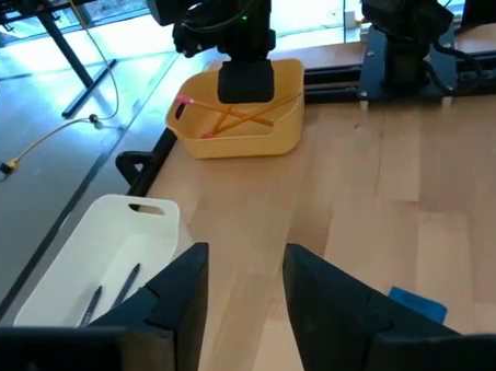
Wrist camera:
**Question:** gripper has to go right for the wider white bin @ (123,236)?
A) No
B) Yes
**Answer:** A

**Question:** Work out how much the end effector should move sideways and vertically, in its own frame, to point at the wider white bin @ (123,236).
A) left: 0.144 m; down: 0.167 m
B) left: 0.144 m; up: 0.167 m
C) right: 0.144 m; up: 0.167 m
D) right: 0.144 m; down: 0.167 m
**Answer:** A

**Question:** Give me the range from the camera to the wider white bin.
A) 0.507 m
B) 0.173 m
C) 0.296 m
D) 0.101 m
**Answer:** A

